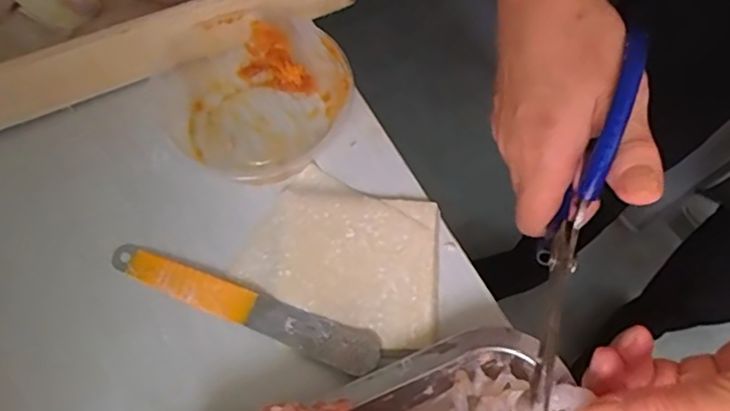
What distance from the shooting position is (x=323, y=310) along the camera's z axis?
307mm

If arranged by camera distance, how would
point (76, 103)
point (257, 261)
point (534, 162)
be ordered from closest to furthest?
point (534, 162)
point (257, 261)
point (76, 103)

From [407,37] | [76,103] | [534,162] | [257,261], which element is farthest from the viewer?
[407,37]

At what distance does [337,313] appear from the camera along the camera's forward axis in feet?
1.01

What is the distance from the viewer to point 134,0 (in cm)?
37.5

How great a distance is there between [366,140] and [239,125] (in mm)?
79

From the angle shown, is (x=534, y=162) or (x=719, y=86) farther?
(x=719, y=86)

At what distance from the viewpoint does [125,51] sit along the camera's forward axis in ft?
1.12

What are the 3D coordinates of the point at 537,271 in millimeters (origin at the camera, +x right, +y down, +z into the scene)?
(303, 115, 1024)

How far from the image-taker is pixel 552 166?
28.4 centimetres

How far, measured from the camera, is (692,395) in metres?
0.20

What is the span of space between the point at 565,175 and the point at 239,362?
0.19m

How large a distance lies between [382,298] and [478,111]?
943 mm

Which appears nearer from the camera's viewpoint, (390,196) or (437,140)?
(390,196)

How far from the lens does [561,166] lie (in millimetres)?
283

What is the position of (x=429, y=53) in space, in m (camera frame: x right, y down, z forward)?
(0.134, -0.315, 1.210)

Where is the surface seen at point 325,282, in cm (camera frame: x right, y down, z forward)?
(-2.1, 4.1, 31.3)

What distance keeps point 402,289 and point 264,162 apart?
11.2cm

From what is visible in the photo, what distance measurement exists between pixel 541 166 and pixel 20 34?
32.7 centimetres

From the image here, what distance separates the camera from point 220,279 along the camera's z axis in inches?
12.34

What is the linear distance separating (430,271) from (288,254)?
0.258ft

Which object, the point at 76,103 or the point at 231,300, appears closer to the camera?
the point at 231,300

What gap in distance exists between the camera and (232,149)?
1.154 ft
